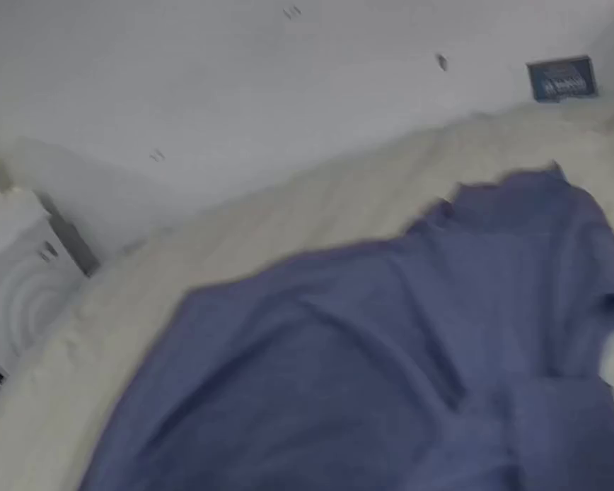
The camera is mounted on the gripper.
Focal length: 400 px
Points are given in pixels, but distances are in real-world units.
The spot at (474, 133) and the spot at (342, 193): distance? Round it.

about 32 centimetres

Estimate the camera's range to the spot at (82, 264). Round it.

about 171 centimetres

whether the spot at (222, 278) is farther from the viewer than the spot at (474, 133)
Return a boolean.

false

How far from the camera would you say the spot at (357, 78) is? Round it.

about 110 centimetres

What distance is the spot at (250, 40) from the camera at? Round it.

about 113 centimetres

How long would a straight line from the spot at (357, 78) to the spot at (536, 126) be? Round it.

about 55 centimetres

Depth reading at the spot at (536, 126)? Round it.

about 71 centimetres

